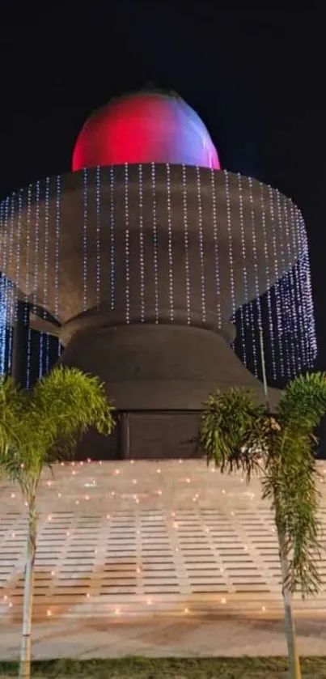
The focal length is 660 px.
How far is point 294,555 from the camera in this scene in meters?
6.29

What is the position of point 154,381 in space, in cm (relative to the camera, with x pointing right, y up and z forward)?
(-26, -123, 1942)

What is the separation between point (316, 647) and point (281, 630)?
109cm

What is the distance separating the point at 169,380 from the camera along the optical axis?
1947cm

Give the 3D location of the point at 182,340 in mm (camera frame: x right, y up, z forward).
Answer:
(609, -25, 20844)

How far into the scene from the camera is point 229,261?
21.3 m

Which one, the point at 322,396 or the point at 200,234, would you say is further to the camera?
the point at 200,234

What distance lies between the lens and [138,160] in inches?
849

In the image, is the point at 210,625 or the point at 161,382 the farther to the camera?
the point at 161,382

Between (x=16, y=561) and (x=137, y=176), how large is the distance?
11843 mm

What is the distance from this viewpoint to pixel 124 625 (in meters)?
9.04

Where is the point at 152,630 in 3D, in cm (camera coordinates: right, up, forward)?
(-14, -380, 866)

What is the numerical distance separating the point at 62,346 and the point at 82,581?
1438cm

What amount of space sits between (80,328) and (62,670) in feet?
52.6

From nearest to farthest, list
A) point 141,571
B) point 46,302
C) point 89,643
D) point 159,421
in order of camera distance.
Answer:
point 89,643
point 141,571
point 159,421
point 46,302

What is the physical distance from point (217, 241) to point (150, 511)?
10.0m

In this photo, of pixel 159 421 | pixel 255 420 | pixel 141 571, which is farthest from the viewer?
pixel 159 421

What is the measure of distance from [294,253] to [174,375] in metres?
6.13

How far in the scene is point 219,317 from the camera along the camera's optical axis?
22.3 metres

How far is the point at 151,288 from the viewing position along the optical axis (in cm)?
2081

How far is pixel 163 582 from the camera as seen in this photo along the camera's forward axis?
10.5 meters

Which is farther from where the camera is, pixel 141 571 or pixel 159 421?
pixel 159 421

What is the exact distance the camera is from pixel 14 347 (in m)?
30.6
